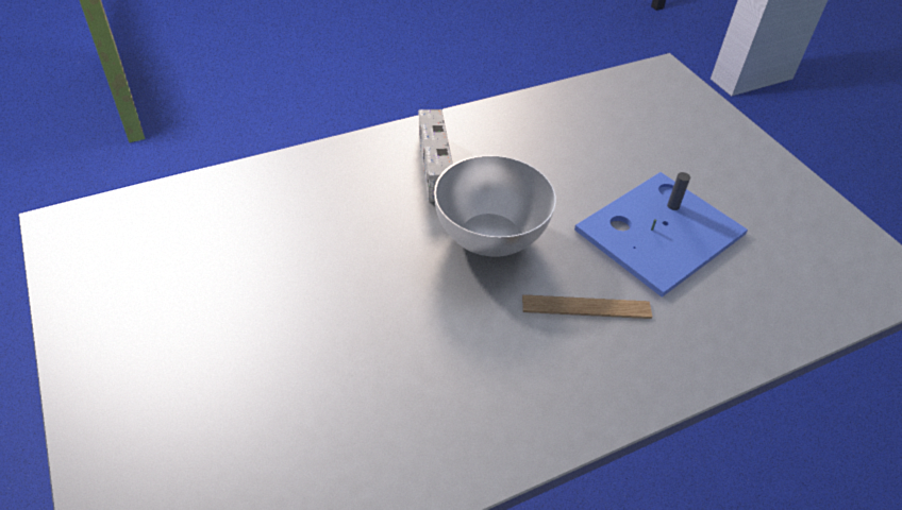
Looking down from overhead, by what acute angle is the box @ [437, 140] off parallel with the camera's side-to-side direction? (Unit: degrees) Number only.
83
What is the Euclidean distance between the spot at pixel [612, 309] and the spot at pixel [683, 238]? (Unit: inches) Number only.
8
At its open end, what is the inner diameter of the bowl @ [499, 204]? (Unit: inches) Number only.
7
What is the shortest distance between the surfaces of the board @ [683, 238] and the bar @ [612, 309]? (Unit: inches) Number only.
1
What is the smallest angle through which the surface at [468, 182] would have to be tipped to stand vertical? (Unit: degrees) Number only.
24
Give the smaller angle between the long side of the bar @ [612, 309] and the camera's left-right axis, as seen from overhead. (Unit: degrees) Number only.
2
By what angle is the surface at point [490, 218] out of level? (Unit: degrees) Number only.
2
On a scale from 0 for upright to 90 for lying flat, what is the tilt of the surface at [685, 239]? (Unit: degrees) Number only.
90
